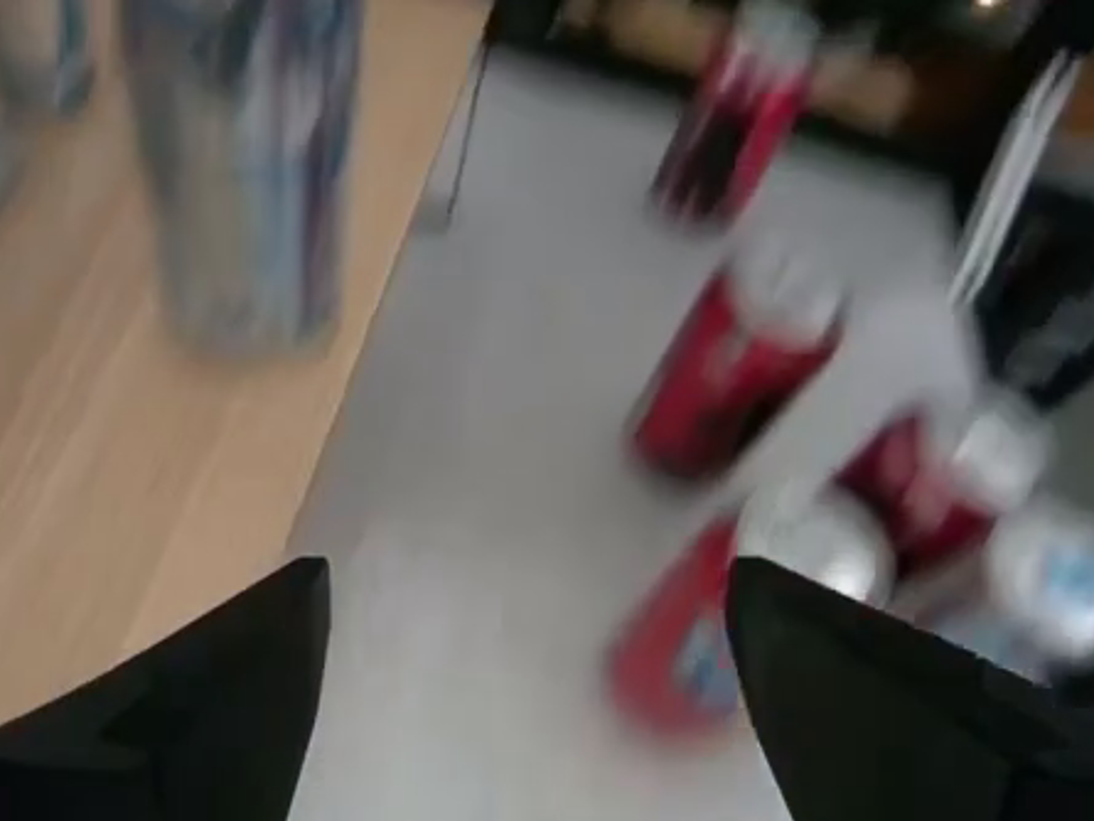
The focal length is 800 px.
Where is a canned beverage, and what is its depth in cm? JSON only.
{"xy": [242, 65], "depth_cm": 17.1}
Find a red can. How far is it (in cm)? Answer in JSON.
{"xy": [755, 340], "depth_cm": 33.3}
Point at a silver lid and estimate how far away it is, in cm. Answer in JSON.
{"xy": [1063, 569], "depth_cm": 26.8}
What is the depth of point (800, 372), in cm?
33.7
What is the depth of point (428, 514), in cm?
39.3
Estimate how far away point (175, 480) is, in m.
0.210
